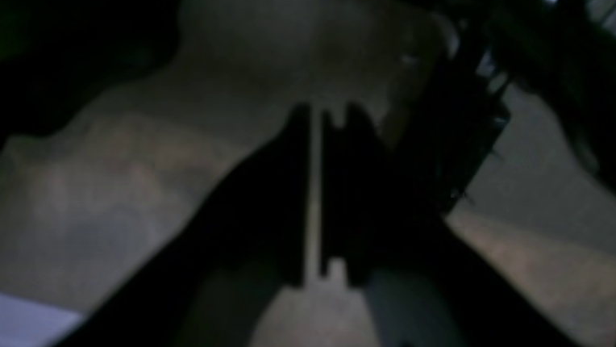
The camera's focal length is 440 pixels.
Prompt: Taking 700 mm as the threshold, is point <568, 223> beyond it from the camera? Yes or no?
Response: no

Prompt: Estimate how far from the lens point <559, 236> is. Use mm.
Response: 319 mm

Prompt: Quick one: depth of point <224, 6>? Use mm.
Response: 252 mm

